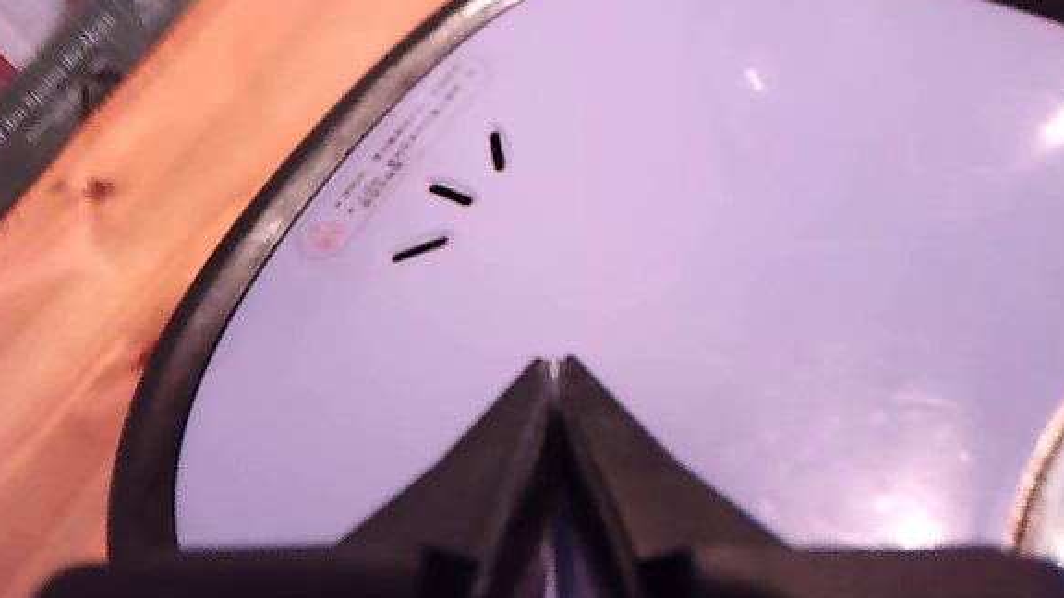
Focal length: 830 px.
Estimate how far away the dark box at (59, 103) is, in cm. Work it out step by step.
Physical size ~ 4.1 cm
Edge pixels: (23, 71), (81, 122)
Apparent size = sqrt((81 - 23)**2 + (122 - 71)**2) = 77 px
Depth = focal length * physical size / apparent size = 830 * 4.1 / 77 = 44.2 cm
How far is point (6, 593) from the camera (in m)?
0.33
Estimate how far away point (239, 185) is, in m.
0.43
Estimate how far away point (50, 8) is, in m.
0.41
